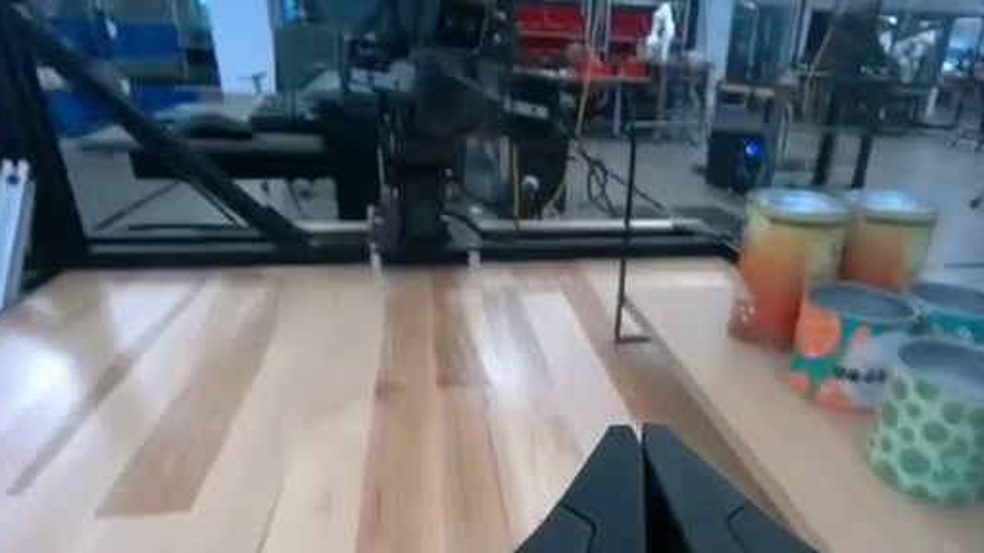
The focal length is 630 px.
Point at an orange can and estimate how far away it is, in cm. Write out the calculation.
Position in the image: (792, 240)
Endpoints: (774, 344), (802, 191)
Span in the image = sqrt((802 - 774)^2 + (344 - 191)^2) = 156 px
Physical span ≈ 10.5 cm
Distance from the camera = focal length * physical span / span in the image = 630 * 10.5 / 156 = 42.4 cm
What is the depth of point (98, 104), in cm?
57.1
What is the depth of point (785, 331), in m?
0.425
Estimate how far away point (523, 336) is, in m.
0.537
